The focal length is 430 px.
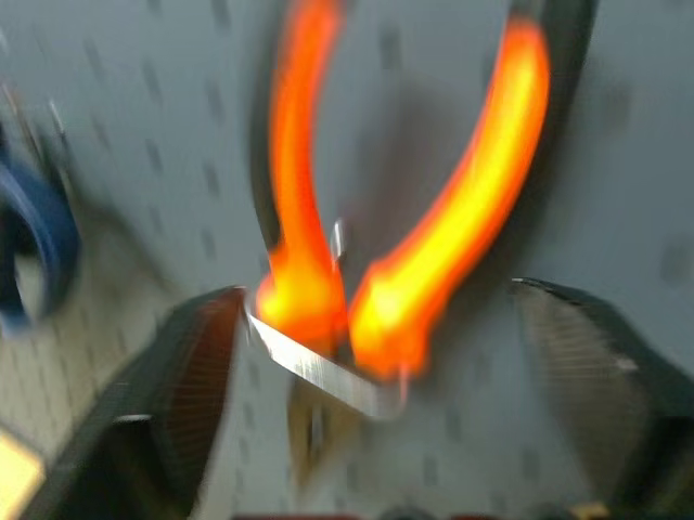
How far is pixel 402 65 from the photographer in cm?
10.2

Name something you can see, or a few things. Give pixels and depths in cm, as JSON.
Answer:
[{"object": "handles", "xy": [298, 222], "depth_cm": 9.6}]

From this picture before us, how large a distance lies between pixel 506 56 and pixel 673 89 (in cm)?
3.5

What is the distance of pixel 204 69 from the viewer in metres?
0.12

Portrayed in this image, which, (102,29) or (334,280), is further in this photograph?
(102,29)

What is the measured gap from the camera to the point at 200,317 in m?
0.08

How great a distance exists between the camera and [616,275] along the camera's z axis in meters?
0.10

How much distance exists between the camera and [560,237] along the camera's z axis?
10.2 centimetres

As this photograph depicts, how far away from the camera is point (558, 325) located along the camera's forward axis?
0.09 m

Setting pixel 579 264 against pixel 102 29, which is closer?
pixel 579 264

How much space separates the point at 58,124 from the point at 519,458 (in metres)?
0.19

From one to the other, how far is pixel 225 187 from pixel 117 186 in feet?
0.15

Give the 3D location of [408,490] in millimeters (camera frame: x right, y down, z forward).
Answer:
(24, 84, 154)

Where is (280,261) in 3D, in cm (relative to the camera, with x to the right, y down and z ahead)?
(-1.5, 0.0, 10.0)

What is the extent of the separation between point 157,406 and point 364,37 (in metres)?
0.09

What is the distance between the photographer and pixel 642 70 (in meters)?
0.09

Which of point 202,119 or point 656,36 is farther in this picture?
point 202,119

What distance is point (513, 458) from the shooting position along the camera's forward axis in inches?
5.14
